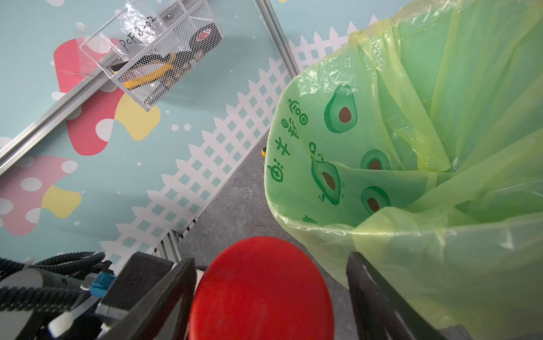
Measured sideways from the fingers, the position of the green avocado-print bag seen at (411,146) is 20.9 cm right.
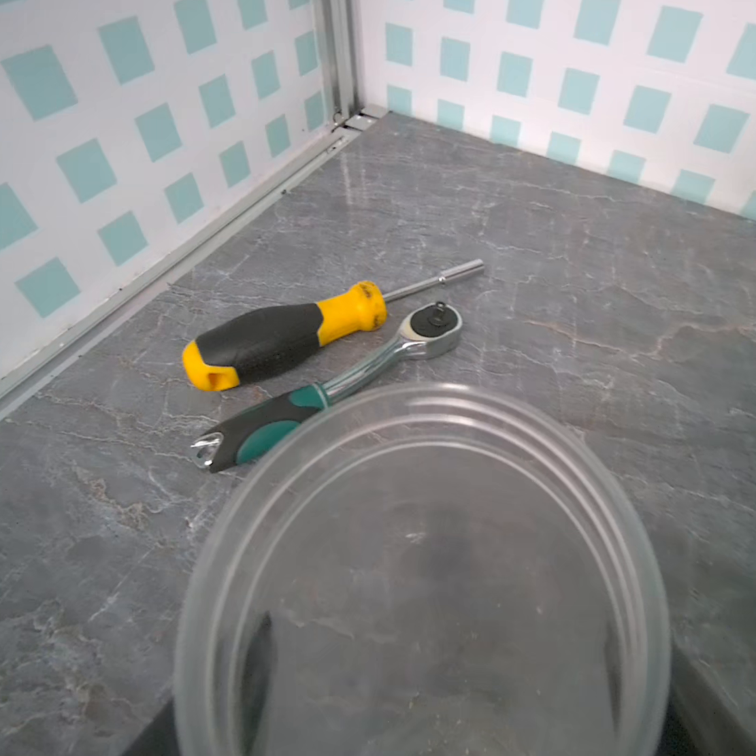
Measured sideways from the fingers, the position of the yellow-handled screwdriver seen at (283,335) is 7.6 cm left.
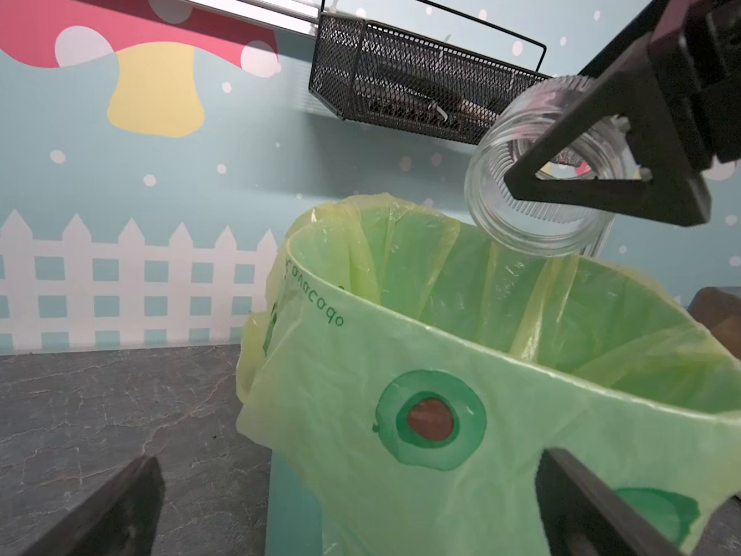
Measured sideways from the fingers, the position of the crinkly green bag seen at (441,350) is 3.4 cm right.
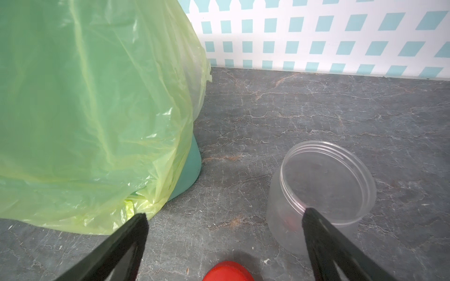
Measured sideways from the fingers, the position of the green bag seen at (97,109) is 8.5 cm left.
